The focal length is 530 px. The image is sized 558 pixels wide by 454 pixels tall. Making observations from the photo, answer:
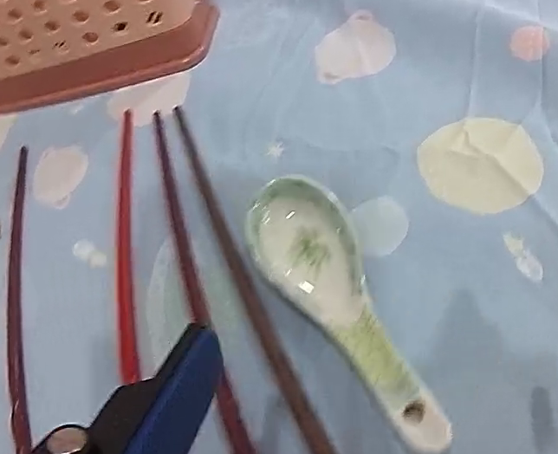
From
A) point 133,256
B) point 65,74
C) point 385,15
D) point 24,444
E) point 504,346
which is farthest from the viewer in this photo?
point 65,74

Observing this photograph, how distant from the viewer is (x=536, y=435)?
145 mm

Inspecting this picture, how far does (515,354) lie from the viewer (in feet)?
0.525

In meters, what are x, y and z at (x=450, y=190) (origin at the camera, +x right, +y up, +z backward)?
(0.065, 0.014, -0.198)

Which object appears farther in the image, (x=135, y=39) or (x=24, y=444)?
(x=135, y=39)

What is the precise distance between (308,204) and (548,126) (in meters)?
0.107

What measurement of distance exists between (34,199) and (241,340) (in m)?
0.139

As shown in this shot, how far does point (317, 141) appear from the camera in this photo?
0.230 metres

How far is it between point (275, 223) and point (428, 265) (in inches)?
2.40

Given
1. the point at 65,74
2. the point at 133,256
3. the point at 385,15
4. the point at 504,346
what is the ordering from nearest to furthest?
the point at 504,346
the point at 133,256
the point at 385,15
the point at 65,74

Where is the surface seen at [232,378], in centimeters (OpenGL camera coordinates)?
(-1.8, -5.3, -18.4)

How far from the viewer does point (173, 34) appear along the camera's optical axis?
0.268 metres

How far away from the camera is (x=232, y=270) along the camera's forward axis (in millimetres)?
205

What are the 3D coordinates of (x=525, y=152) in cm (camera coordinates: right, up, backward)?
(9.9, 3.0, -19.9)

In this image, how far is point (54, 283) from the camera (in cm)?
22.3

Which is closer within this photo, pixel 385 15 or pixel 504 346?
pixel 504 346

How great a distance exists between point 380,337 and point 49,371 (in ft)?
0.443

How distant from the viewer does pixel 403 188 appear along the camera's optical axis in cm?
20.5

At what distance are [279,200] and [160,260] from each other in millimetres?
55

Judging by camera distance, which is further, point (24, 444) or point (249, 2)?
point (249, 2)

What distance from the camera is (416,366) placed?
16.9cm

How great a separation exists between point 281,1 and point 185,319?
0.623 ft

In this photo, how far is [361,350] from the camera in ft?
0.524
